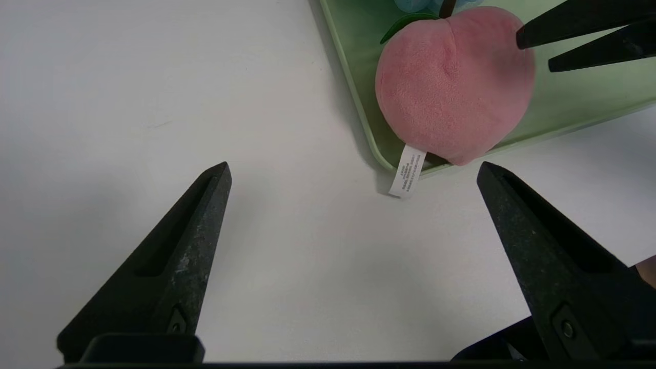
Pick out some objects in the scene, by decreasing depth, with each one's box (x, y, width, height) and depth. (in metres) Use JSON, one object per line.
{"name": "green plastic tray", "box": [320, 0, 336, 174], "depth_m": 0.325}
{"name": "pink plush peach", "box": [376, 7, 159, 158], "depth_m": 0.213}

